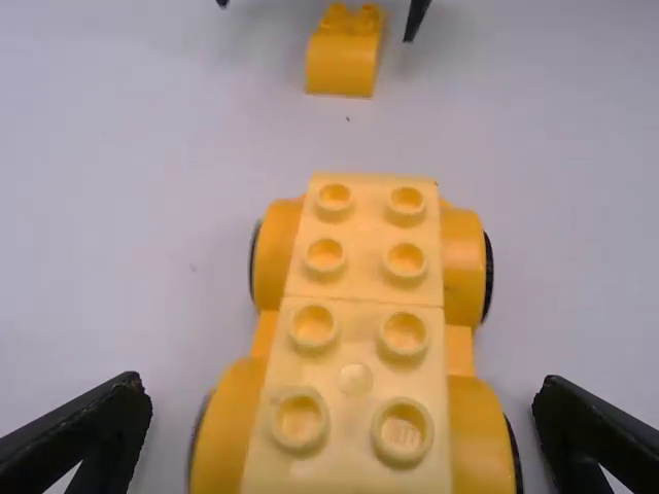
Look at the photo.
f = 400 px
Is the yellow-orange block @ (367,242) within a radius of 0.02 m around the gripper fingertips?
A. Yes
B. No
B
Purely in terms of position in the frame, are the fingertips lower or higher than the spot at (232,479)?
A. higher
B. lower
A
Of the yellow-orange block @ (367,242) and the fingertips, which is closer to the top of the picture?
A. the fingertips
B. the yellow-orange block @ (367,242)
B
